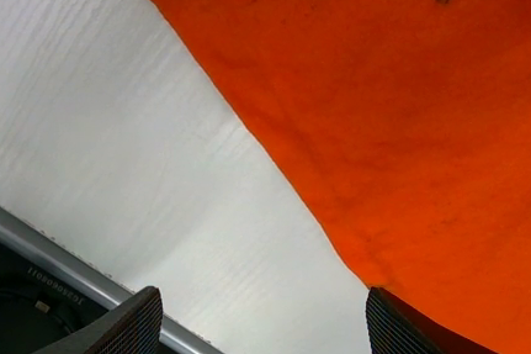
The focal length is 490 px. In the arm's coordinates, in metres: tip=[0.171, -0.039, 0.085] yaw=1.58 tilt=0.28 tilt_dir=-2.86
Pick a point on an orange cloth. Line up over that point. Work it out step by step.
Orange cloth: at (457, 101)
Spot straight below the gripper: (277, 183)
Offset right in the picture ≈ 0.068 m
Offset up in the picture ≈ 0.040 m
Picture right, in the arm's axes = (cos(yaw), sin(yaw)) = (cos(1.58), sin(1.58)) = (-0.009, 1.000)
Picture up, in the arm's axes = (-sin(yaw), cos(yaw)) = (-1.000, -0.009)
Move = offset right · picture right + offset up · picture up = 0.068 · (-0.009, 1.000) + 0.040 · (-1.000, -0.009) = (-0.041, 0.068) m
Goal = tip + move = (0.171, -0.039) + (-0.041, 0.068) = (0.130, 0.029) m
Distance to move = √((-0.041)² + 0.068²) = 0.079 m
Lined up before moving (within 0.02 m)? 0.079 ≥ 0.02, so no
